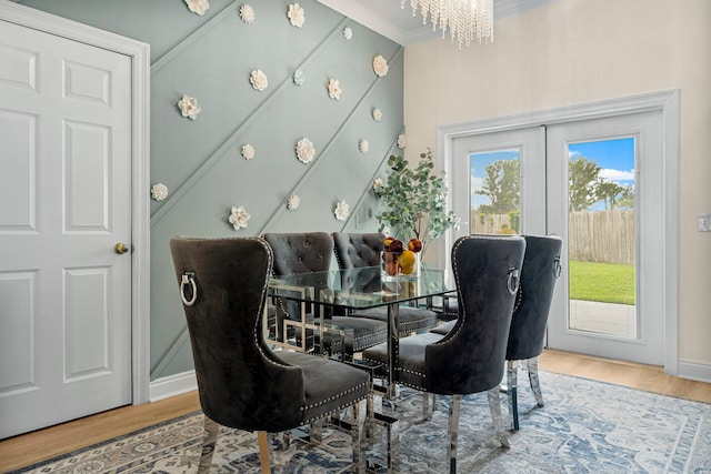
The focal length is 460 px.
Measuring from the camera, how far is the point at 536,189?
159 inches

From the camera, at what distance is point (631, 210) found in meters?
3.58

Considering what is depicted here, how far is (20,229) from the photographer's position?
92.0 inches

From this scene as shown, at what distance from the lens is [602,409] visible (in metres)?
2.64

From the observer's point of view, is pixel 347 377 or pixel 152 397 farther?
pixel 152 397

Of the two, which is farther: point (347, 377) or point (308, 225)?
point (308, 225)

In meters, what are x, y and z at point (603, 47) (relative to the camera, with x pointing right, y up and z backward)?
(1.92, 1.47, -3.59)

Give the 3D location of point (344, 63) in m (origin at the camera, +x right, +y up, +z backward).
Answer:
(-0.09, 1.54, -4.11)

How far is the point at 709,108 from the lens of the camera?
314 cm

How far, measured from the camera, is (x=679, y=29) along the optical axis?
10.7ft

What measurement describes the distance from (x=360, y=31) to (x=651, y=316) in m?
3.41

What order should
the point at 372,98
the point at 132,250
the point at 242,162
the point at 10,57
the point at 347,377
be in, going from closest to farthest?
the point at 347,377 → the point at 10,57 → the point at 132,250 → the point at 242,162 → the point at 372,98

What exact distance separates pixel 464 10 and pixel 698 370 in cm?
285

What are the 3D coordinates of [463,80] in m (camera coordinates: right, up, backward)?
(1.02, 1.48, -4.37)

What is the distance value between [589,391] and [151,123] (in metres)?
3.18

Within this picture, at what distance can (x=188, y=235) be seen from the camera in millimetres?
2971

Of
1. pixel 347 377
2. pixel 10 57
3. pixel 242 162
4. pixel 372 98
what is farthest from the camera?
pixel 372 98

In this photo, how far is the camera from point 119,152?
269cm

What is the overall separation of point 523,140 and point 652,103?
1.01 meters

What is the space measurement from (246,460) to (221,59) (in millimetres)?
2490

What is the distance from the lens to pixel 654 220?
137 inches

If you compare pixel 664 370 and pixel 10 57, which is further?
pixel 664 370

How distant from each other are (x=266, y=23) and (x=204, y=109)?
0.89 meters
